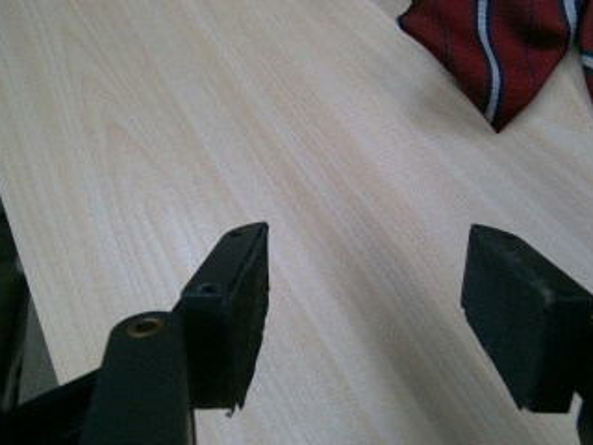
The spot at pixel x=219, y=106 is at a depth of 0.203 m.
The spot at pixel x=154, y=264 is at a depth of 0.185 m.
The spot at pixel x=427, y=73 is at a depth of 0.177 m.
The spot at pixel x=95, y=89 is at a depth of 0.231 m.
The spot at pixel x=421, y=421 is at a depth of 0.136 m.
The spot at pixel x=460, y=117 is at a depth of 0.166 m.
